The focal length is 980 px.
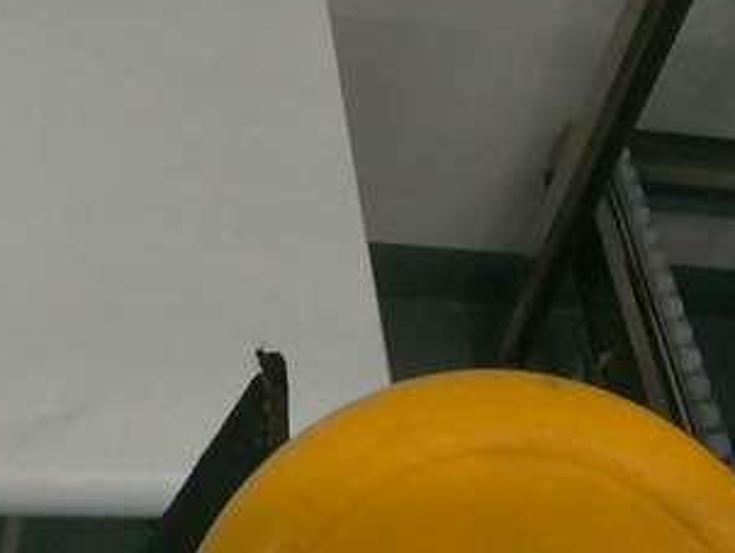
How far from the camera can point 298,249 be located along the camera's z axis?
0.511 meters

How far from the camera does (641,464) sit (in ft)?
0.217

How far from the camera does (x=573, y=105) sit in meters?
1.310

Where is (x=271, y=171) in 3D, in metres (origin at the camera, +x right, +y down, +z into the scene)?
(-0.054, -0.059, 0.551)

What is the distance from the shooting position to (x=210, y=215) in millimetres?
516

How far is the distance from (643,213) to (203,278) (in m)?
0.897

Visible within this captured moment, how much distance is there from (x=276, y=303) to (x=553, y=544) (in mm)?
419

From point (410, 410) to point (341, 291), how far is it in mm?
426

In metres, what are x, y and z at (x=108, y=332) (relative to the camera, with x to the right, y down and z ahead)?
(-0.118, 0.026, 0.447)

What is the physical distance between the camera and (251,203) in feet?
1.735

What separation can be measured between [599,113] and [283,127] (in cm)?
61.0

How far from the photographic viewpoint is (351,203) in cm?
54.3

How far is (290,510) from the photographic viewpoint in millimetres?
67

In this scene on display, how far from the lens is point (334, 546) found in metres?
0.065

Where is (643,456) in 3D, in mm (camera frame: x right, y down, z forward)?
(18, 12, 66)

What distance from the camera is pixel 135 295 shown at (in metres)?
0.466

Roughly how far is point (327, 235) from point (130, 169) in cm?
11.4
